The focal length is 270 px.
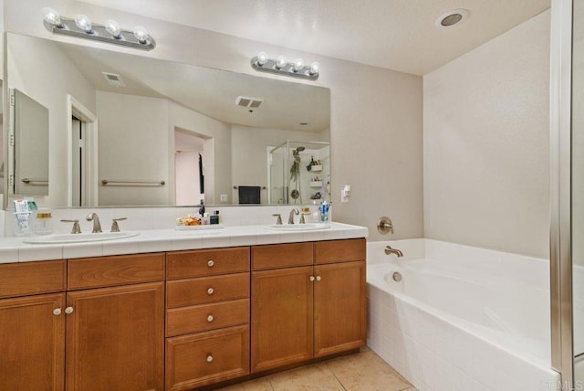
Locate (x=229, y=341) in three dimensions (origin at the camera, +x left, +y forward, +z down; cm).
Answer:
(36, 154, 83)

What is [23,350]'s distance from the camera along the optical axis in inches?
46.6

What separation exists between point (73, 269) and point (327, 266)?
53.4 inches

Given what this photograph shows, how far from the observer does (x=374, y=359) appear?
74.6 inches

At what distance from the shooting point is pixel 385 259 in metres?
2.52

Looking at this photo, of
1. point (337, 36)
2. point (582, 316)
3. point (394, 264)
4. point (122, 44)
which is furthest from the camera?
point (394, 264)

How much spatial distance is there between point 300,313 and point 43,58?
223 centimetres

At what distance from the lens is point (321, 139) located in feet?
7.77

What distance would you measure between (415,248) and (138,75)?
279 cm

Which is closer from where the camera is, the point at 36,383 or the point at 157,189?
the point at 36,383

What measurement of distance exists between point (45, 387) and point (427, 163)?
3.13 m

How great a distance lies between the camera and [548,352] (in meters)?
1.16

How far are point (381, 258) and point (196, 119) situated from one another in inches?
78.5

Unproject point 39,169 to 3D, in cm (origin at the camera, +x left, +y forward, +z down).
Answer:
(153, 164, -16)

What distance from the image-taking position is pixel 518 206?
1985 mm

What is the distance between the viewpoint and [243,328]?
156 cm

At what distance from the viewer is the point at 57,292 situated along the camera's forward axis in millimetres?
1232

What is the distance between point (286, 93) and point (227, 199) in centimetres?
102

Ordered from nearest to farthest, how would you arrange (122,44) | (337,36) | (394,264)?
(122,44) < (337,36) < (394,264)

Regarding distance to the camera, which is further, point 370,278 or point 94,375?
point 370,278

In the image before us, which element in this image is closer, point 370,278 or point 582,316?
point 582,316

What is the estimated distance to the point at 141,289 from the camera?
1363 millimetres

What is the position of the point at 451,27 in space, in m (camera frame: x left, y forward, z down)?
(-1.17, 1.98, -1.23)
